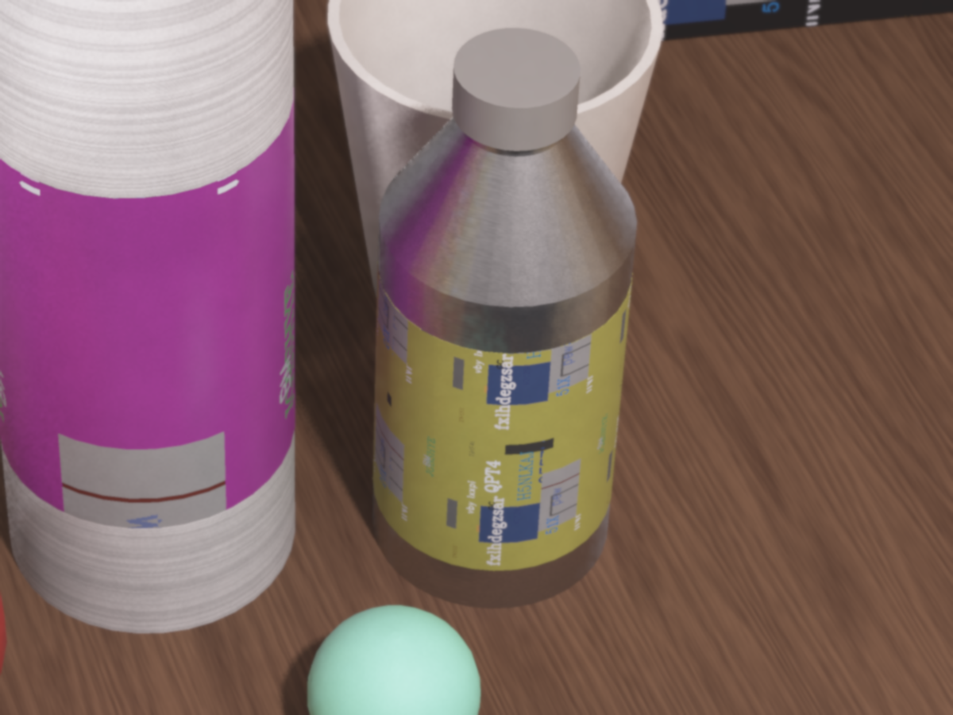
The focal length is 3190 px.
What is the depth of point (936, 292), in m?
0.931
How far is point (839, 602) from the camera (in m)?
0.843
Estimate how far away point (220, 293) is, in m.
0.751
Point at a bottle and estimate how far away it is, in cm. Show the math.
Position in the image: (501, 336)
Edges: (376, 314), (627, 322)
Span in the image = sqrt((627 - 376)^2 + (322 - 314)^2) = 251 px
True span ≈ 6.2 cm
Distance from the camera = focal length * true span / span in the image = 3190 * 6.2 / 251 = 78.8 cm
